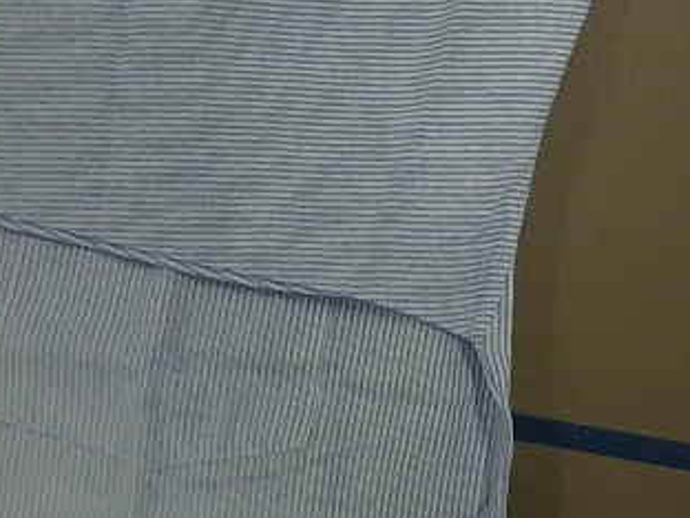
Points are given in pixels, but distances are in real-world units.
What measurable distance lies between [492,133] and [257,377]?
0.404ft

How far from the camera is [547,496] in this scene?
381 millimetres

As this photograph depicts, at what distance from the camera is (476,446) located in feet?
1.249

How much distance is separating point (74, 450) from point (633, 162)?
23.0 cm

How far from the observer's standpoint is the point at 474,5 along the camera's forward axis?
37.0cm

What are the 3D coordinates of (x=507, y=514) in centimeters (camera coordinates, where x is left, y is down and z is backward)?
(-5.8, 9.0, -36.8)

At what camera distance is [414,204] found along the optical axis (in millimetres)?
371

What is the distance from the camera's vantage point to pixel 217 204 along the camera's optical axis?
0.374 m

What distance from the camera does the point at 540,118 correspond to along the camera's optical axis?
1.204ft

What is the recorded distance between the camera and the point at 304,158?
1.234 ft

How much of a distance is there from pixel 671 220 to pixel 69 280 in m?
0.220

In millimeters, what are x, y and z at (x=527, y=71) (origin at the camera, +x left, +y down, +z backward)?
(-67, -68, -367)

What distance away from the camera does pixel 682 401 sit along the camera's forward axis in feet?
1.240

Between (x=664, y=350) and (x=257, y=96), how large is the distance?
17.9 centimetres

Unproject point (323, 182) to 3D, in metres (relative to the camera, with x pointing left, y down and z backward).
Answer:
(0.008, -0.028, -0.376)

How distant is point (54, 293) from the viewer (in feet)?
1.234

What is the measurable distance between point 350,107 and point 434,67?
0.034 metres

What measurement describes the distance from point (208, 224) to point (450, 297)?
0.090m
